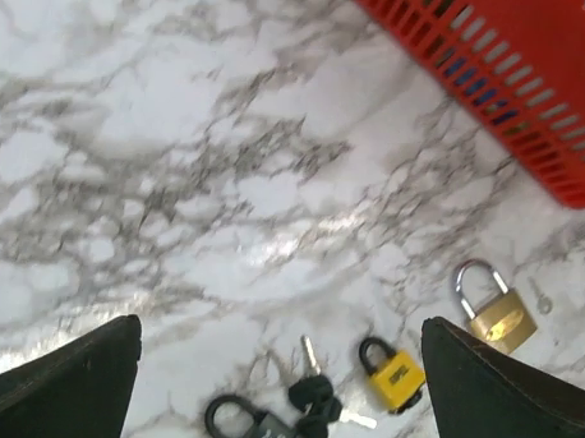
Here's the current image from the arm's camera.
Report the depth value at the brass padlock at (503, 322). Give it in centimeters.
50.1 centimeters
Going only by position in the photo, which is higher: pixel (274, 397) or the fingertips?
the fingertips
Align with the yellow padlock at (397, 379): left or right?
right
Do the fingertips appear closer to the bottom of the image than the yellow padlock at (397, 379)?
no
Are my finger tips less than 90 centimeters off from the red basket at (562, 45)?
yes
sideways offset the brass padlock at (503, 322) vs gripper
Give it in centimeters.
21.0 centimeters right
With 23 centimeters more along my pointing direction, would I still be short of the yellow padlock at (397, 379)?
no
